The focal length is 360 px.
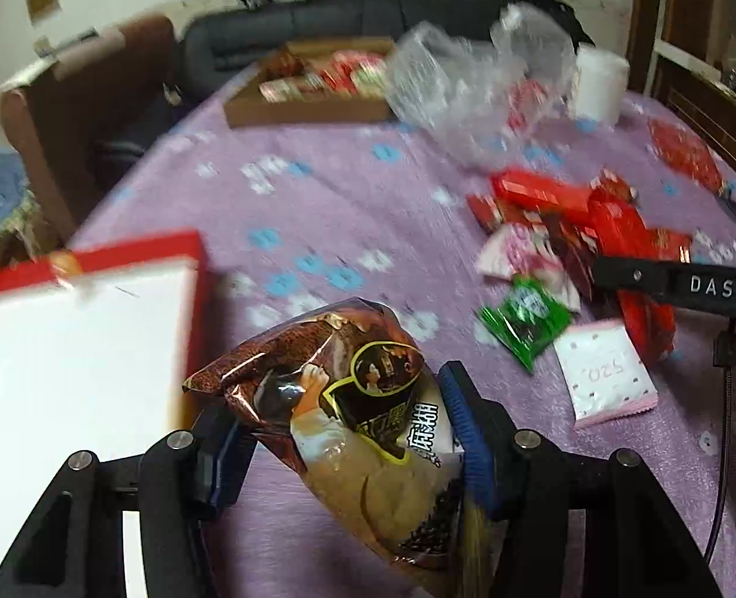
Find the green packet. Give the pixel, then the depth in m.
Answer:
[524, 324], 0.194 m

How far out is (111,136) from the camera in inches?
38.52

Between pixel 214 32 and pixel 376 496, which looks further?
pixel 214 32

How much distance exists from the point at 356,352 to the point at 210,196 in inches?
10.68

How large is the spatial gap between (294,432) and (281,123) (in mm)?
386

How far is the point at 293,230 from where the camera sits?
27.3 cm

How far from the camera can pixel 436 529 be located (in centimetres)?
8.1

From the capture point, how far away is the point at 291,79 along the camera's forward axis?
0.49 metres

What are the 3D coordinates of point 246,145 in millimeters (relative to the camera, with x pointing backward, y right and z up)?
(-364, -136, 170)

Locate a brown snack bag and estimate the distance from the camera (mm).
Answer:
[365,418], 93 mm

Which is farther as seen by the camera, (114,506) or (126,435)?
(126,435)

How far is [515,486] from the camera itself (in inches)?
2.70

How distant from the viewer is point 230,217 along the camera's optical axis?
286 mm

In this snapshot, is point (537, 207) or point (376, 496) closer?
point (376, 496)

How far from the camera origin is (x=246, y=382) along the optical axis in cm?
9.6

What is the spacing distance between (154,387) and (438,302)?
0.18m

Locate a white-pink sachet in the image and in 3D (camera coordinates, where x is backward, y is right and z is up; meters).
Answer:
[607,371], at (-0.175, 0.138, -0.044)

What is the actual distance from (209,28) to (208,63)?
16.6cm

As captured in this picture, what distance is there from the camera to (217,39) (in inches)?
44.36

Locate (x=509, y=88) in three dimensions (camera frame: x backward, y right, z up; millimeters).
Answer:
(-338, 163, 234)
